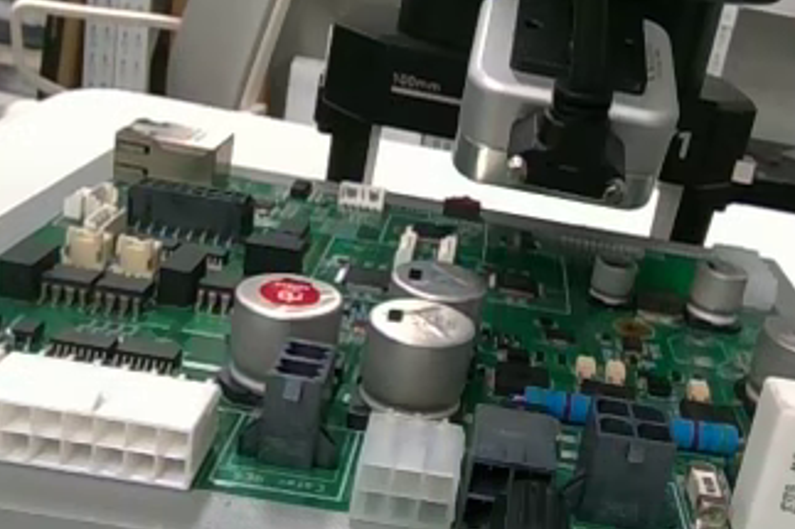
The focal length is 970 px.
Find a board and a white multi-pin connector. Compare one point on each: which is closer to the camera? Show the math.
Board: pixel (673, 385), depth ~ 19.1 cm
White multi-pin connector: pixel (84, 419), depth ~ 13.0 cm
Compare the depths: 13.0 < 19.1
Closer to the camera: white multi-pin connector
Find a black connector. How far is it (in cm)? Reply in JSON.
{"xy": [508, 441], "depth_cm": 13.9}
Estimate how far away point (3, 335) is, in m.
0.165
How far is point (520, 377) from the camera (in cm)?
17.8
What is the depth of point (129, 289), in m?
0.183
